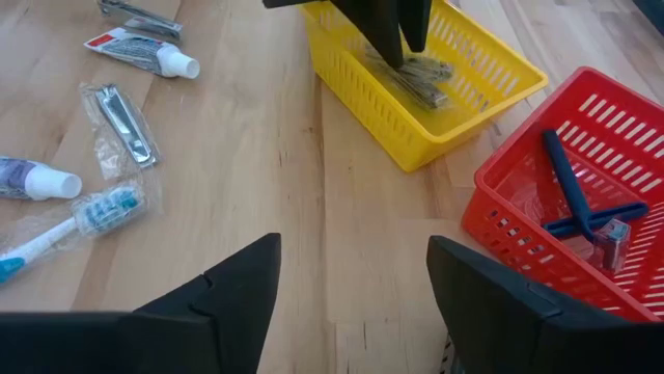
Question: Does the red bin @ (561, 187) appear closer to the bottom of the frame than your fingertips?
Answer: No

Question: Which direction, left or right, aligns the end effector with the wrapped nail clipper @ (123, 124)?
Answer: Left

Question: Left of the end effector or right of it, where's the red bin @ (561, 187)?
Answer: Right

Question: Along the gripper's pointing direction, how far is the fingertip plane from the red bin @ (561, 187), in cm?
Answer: Approx. 12.4 cm

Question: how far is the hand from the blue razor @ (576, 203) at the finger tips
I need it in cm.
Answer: Approx. 19.0 cm

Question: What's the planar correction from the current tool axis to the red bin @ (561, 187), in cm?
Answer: Right 15.2 cm, then down 2.6 cm

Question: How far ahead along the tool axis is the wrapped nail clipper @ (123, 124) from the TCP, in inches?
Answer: Approx. 5.5 in

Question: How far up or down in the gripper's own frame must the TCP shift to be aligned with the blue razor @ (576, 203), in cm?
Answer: Down 3.1 cm

